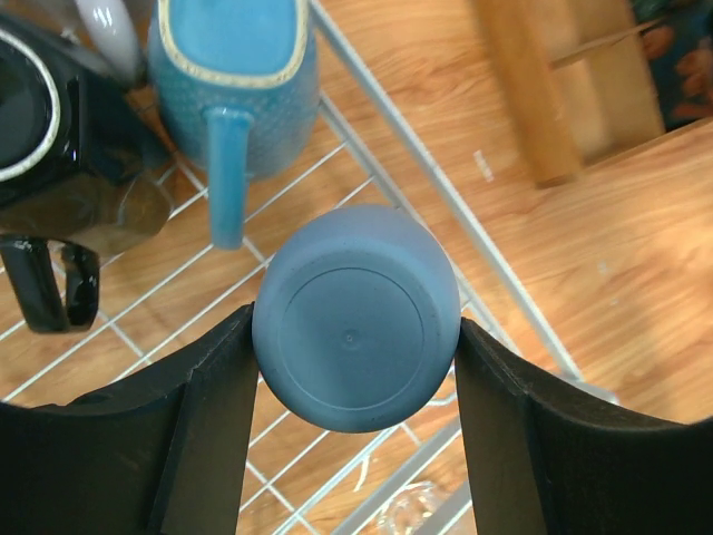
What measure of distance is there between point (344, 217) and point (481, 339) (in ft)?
0.166

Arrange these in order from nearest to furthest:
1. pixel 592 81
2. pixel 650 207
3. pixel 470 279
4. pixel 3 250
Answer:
1. pixel 3 250
2. pixel 470 279
3. pixel 592 81
4. pixel 650 207

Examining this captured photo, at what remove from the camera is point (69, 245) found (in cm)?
20.3

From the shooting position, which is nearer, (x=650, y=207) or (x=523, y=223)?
(x=523, y=223)

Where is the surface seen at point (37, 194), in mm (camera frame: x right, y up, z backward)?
(-101, 24, -133)

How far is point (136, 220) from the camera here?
193mm

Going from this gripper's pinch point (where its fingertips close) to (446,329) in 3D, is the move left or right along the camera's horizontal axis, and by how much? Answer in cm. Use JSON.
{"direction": "right", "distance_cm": 2.2}

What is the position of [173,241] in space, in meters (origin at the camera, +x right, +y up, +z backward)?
(-0.124, 0.020, -0.283)

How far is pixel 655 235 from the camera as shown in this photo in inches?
15.48

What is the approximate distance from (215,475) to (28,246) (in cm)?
11.8

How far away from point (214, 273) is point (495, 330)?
191 millimetres

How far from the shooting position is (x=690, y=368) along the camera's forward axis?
0.407 meters

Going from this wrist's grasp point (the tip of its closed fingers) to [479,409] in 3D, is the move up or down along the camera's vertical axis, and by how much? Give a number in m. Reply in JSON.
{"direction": "down", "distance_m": 0.017}

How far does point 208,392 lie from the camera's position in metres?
0.091

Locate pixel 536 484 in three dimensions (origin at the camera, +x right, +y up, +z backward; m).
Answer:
(0.030, -0.037, -0.075)

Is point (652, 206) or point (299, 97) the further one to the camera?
point (652, 206)

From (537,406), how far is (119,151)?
16.0cm

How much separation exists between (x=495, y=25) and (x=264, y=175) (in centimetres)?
22.5

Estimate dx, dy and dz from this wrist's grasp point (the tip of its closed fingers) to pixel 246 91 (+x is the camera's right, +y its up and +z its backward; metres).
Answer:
(-0.041, 0.082, -0.004)

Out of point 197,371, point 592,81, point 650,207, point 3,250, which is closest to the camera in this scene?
point 197,371

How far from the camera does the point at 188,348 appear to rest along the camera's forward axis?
0.105 metres

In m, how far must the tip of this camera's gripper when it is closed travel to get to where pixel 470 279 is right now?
0.211

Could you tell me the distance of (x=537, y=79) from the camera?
1.017ft

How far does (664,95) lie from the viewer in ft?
1.059

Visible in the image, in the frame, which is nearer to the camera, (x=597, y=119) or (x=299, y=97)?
(x=299, y=97)

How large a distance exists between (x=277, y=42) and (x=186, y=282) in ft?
0.594

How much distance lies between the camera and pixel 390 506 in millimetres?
326
